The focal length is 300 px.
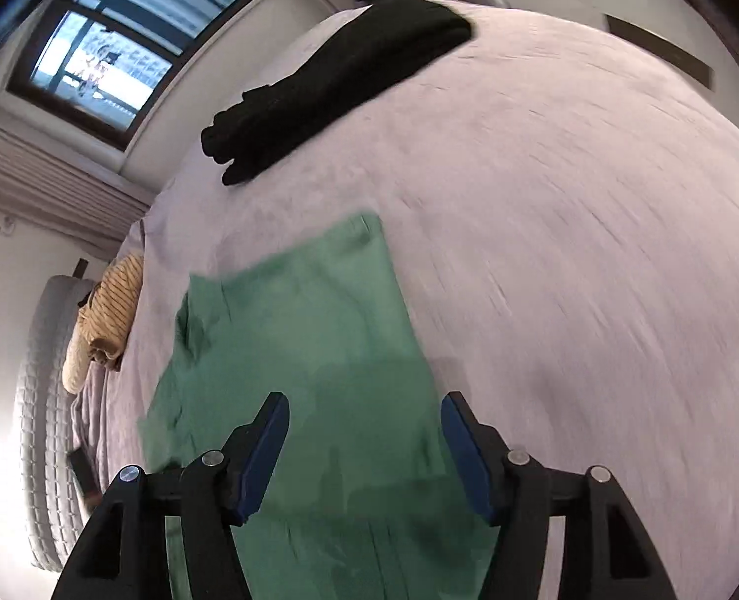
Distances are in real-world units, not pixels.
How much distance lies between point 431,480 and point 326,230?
21.2 cm

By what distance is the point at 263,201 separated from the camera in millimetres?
356

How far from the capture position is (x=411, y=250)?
0.204 metres

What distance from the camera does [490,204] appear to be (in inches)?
6.71

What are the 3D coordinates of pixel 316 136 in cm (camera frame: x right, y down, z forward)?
(-6.5, -20.7, 34.1)

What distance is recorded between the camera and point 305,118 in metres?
0.334

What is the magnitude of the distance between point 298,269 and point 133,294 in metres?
0.797

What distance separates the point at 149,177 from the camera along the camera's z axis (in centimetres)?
145.6

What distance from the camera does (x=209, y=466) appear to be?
0.067 m

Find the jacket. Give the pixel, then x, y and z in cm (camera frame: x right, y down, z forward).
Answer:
(312, 330), at (-4.5, 2.4, 23.8)

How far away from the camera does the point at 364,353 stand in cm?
20.2

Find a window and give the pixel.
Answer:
(109, 59)

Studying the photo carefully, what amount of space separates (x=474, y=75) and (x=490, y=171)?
12.2cm

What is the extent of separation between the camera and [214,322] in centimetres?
31.9

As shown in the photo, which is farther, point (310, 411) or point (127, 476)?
point (310, 411)

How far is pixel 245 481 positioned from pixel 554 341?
0.140 m

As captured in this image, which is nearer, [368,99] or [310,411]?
[310,411]

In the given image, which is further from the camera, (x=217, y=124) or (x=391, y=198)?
(x=217, y=124)

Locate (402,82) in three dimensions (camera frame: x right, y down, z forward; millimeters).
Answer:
(37, -239, 269)
